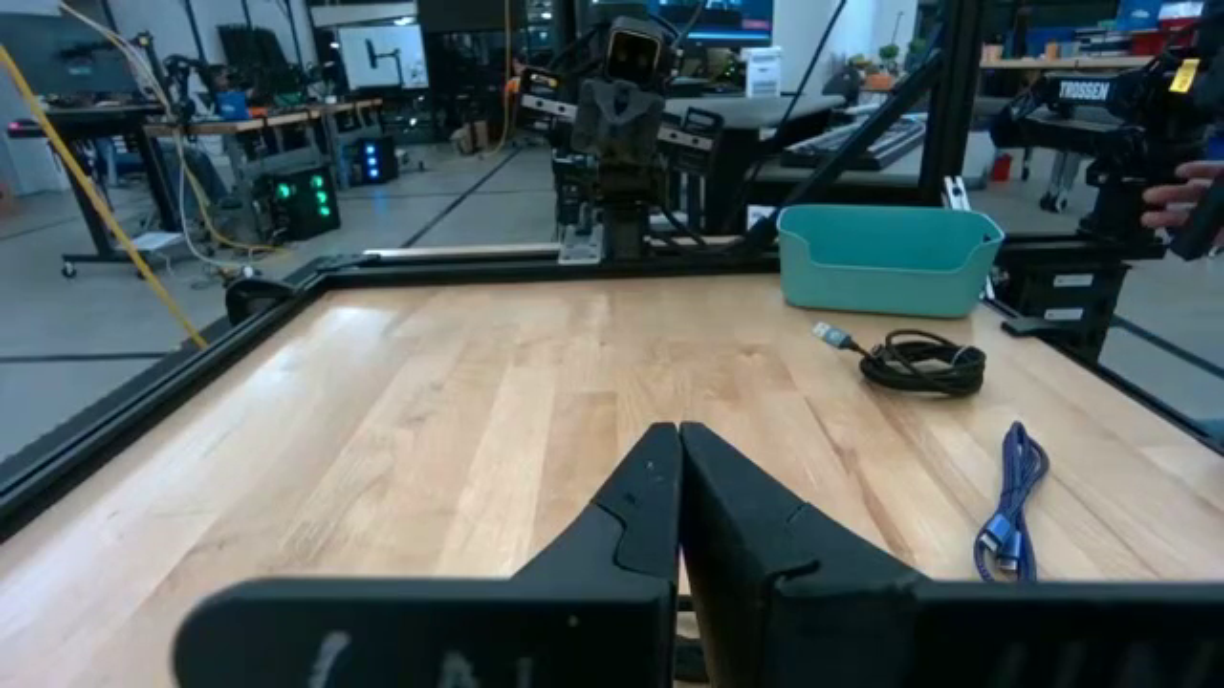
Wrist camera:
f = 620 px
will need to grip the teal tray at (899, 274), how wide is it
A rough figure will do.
about 18 centimeters

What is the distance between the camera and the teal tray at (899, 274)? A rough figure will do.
about 57 centimeters

